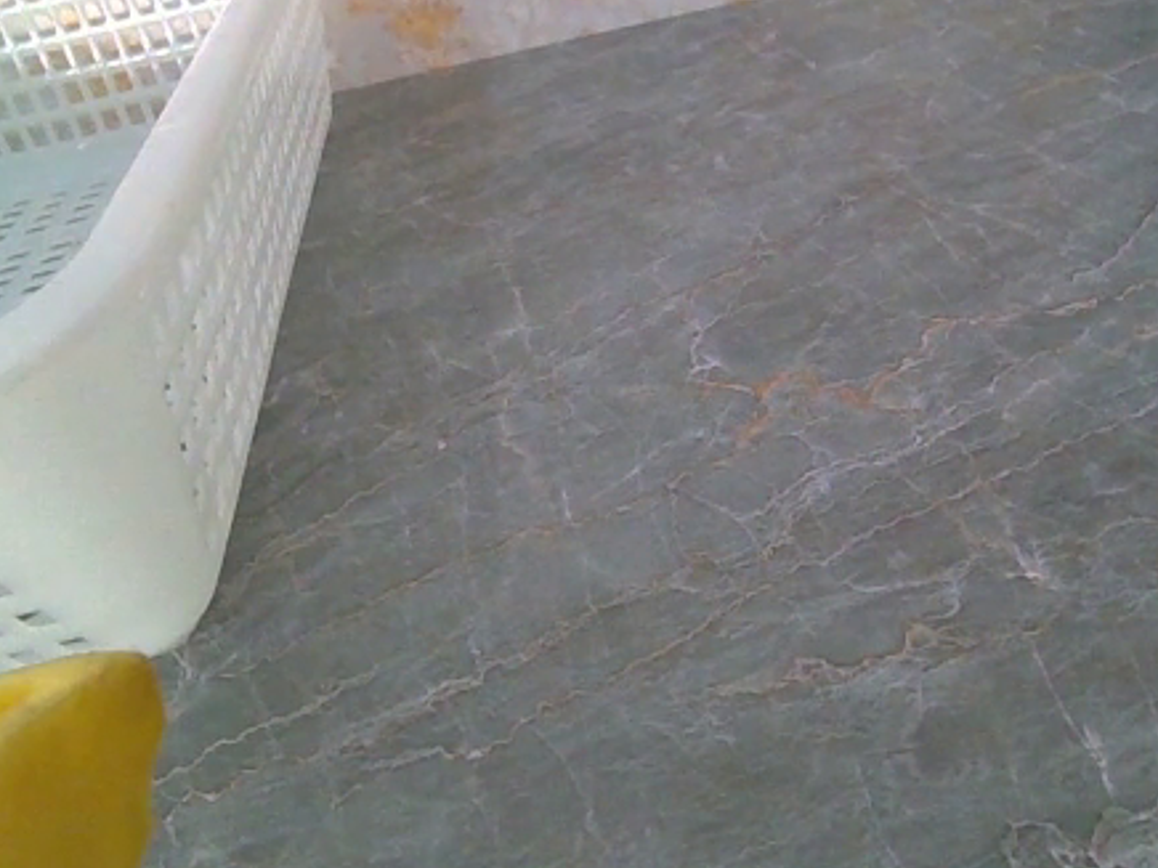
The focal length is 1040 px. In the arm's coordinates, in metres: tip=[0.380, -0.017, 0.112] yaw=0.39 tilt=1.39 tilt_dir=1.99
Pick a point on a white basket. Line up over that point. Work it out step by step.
White basket: at (67, 189)
Where the gripper would land: below the picture
Offset right in the picture ≈ -0.269 m
Offset up in the picture ≈ 0.317 m
Picture right, in the arm's axes = (cos(yaw), sin(yaw)) = (cos(0.39), sin(0.39)) = (0.925, 0.380)
Picture up, in the arm's axes = (-sin(yaw), cos(yaw)) = (-0.380, 0.925)
Move = offset right × picture right + offset up × picture up = -0.269 × (0.925, 0.380) + 0.317 × (-0.380, 0.925) = (-0.369, 0.191) m
New position = tip + move = (0.380, -0.017) + (-0.369, 0.191) = (0.011, 0.174) m
Distance to move = √((-0.369)² + 0.191²) = 0.416 m
Lined up to begin with (within 0.02 m)? 0.416 ≥ 0.02, so no
